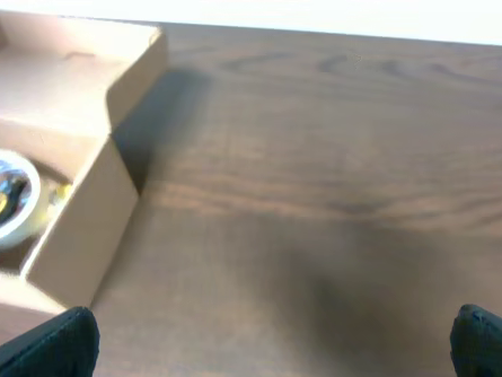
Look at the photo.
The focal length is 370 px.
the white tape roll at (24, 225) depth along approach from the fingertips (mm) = 207
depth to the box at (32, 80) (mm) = 359
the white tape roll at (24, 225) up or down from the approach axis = down
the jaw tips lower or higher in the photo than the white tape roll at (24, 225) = lower
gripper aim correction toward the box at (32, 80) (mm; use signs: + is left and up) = +238, +31
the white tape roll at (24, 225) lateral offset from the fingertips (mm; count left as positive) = +217
